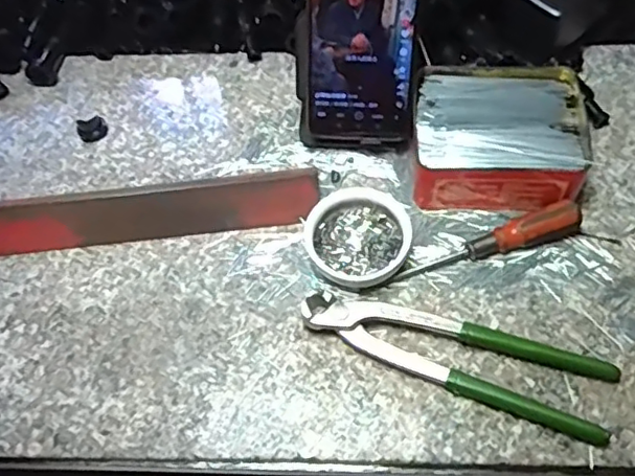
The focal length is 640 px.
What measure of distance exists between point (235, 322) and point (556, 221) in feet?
0.761

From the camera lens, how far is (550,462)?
0.378 m

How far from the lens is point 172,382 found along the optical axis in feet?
1.389

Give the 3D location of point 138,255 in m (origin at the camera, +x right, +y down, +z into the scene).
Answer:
(-0.133, 0.013, 0.478)

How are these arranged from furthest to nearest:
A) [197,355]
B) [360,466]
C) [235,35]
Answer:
[235,35]
[197,355]
[360,466]

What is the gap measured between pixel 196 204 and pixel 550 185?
25.6 cm

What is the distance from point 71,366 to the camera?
0.436 meters

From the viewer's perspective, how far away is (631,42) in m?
0.553

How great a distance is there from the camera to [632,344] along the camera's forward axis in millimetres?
411

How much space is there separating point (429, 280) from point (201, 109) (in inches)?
9.84

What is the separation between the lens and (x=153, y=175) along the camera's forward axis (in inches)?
20.53

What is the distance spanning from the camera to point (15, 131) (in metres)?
0.560

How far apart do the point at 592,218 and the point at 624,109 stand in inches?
4.57

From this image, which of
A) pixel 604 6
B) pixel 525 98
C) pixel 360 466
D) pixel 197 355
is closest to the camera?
pixel 360 466

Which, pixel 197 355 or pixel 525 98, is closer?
pixel 197 355

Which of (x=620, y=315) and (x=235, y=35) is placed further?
(x=235, y=35)

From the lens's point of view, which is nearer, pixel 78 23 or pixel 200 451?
pixel 200 451

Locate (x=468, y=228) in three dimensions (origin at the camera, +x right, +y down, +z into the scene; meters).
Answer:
(0.111, -0.007, 0.468)

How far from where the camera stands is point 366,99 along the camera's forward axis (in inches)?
18.77

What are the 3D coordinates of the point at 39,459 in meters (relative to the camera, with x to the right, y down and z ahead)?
(-0.175, 0.140, 0.407)

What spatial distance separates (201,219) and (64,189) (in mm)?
126

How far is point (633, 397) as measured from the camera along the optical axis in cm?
39.4

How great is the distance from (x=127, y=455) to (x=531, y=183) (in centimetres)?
32.4
